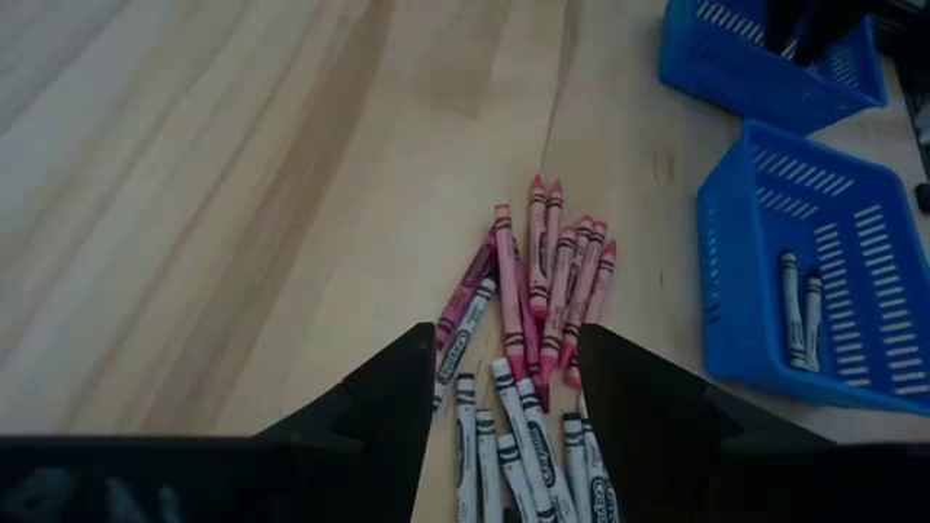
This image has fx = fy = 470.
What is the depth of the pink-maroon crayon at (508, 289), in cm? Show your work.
Real size: about 9.0 cm
Opposite edges: (500, 205), (517, 375)
Size in pixels = sqrt((517 - 500)^2 + (375 - 205)^2) = 171 px
Depth = focal length * real size / size in pixels = 470 * 9.0 / 171 = 24.7 cm
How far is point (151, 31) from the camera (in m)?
0.26
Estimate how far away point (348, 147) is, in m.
0.26
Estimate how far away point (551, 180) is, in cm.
29.1
